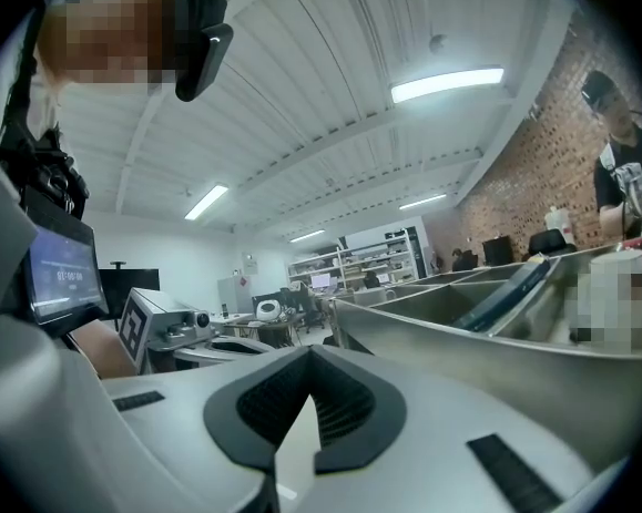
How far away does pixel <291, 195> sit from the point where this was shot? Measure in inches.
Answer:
119.4 inches
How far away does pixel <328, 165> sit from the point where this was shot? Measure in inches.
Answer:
92.4 inches
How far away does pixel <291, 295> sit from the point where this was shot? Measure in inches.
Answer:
140.6 inches
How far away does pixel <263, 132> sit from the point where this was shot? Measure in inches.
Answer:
61.6 inches
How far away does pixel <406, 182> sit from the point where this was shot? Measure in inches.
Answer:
117.4 inches
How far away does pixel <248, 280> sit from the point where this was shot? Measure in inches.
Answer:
138.7 inches
